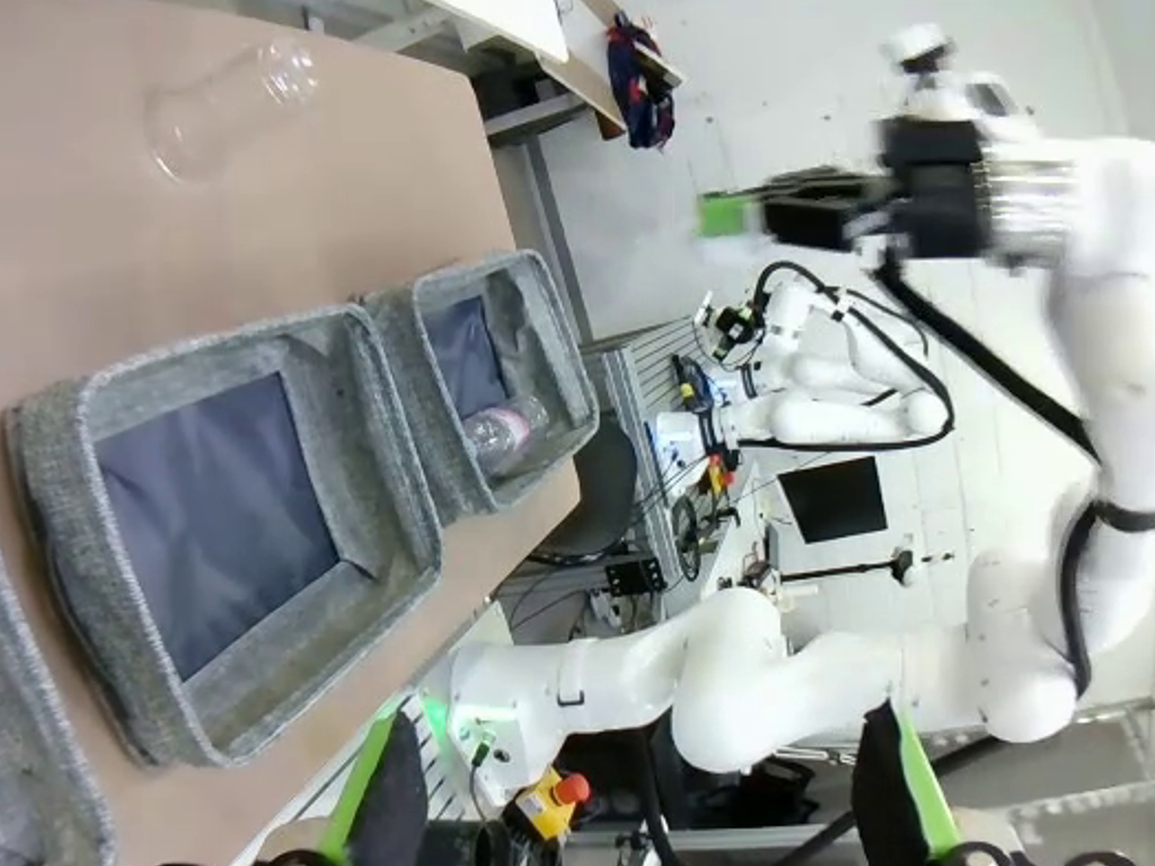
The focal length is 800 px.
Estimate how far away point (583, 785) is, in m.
1.065
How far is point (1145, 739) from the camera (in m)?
3.214
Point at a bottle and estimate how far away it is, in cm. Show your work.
Position in the image: (501, 433)
Edges: (499, 405), (520, 456)
Span in pixels = sqrt((520 - 499)^2 + (456 - 405)^2) = 55 px
Physical span ≈ 5.6 cm
Depth = focal length * physical span / span in pixels = 800 * 5.6 / 55 = 81.5 cm
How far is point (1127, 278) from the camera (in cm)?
40.6
